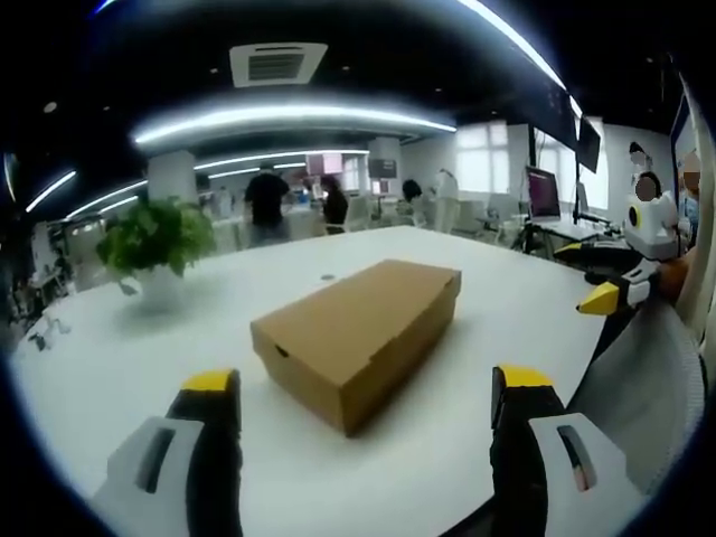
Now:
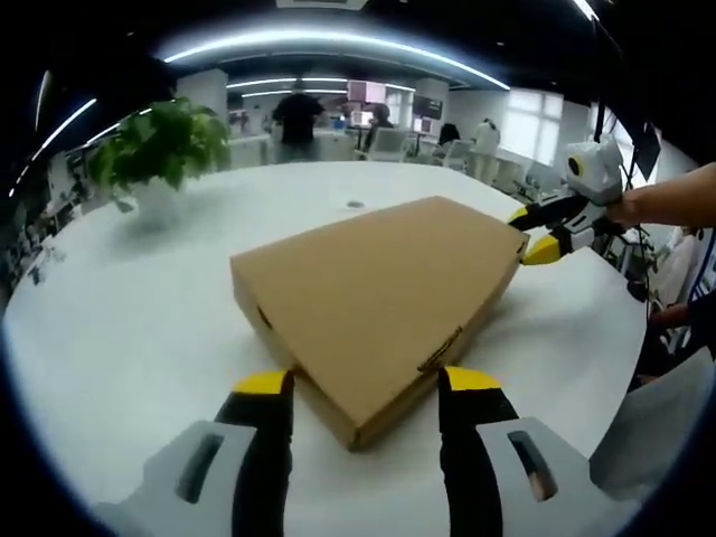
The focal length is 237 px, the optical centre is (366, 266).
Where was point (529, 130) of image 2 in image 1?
[482, 165]
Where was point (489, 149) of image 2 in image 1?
[450, 194]
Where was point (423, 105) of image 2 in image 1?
[378, 167]
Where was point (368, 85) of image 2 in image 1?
[325, 156]
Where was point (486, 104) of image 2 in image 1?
[437, 151]
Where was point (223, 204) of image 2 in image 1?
[216, 287]
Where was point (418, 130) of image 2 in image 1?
[378, 192]
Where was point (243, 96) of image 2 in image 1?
[210, 177]
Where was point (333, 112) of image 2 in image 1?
[296, 186]
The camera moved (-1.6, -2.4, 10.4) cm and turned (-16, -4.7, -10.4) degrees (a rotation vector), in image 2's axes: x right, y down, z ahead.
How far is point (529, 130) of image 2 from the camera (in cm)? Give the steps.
Match in image 1: (482, 165)
Lens distortion: too large to triangulate
Depth ≈ 344.7 cm
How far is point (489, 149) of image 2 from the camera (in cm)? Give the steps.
Match in image 1: (450, 194)
Lens distortion: too large to triangulate
Depth ≈ 334.8 cm
